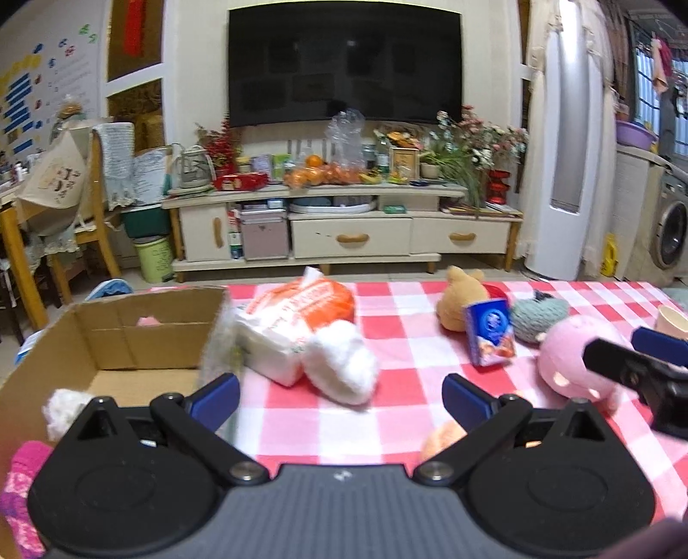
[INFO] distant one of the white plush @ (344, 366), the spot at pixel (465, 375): The spot at pixel (465, 375).
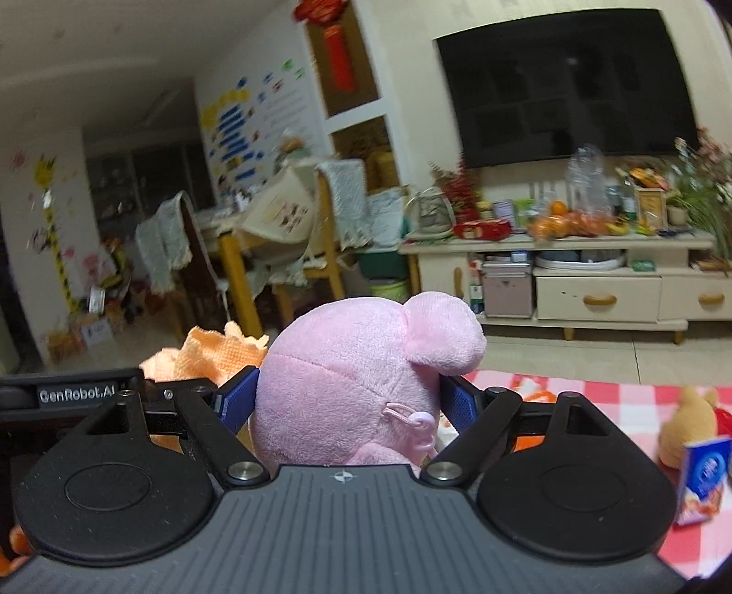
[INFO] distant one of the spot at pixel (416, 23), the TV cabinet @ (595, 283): The spot at pixel (416, 23).
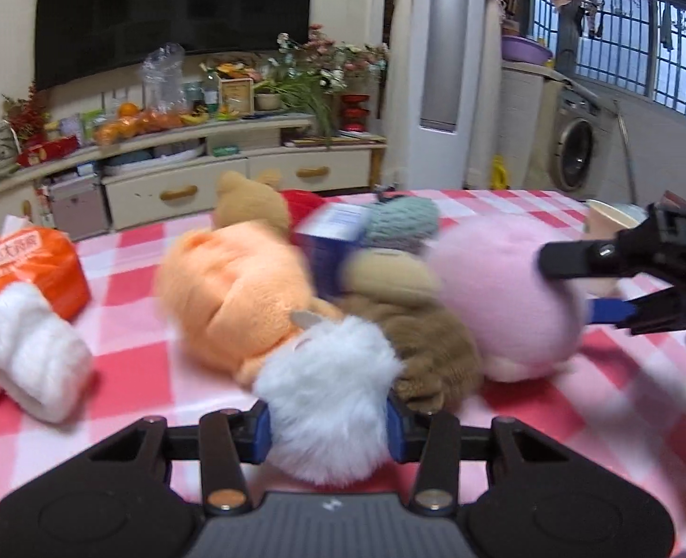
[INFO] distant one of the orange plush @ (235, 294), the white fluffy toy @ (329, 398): The orange plush.
